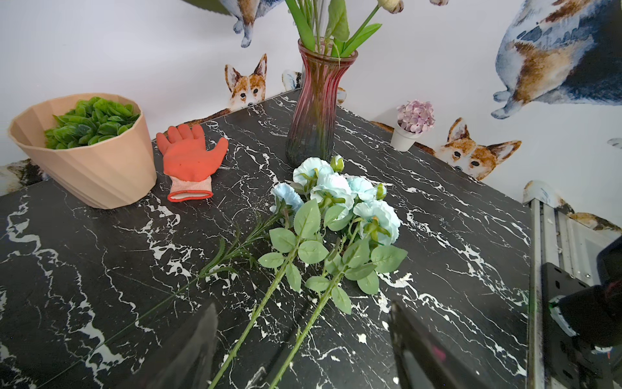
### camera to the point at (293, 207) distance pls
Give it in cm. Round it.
34 centimeters

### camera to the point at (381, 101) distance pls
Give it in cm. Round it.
67 centimeters

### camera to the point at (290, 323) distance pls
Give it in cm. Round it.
28 centimeters

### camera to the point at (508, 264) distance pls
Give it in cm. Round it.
39 centimeters

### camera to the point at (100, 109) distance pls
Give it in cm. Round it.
31 centimeters

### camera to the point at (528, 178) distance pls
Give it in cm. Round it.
52 centimeters

